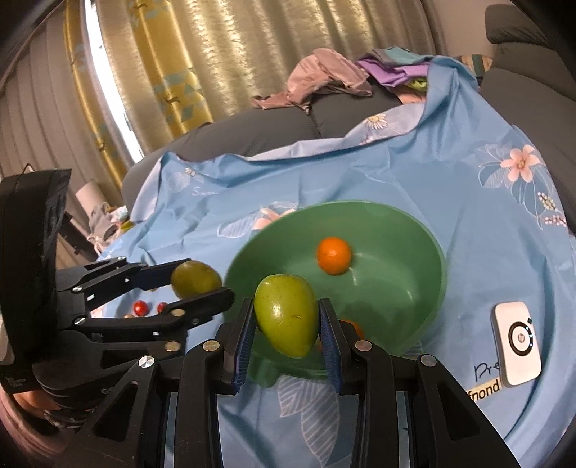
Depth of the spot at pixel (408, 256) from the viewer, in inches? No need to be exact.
8 inches
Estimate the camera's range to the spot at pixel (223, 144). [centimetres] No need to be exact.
60 centimetres
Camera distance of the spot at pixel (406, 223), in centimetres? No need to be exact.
21 centimetres
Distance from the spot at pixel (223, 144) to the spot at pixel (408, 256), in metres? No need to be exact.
0.59 metres
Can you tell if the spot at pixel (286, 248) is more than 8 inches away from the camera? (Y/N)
Y
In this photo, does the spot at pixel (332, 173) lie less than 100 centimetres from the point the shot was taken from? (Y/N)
Y
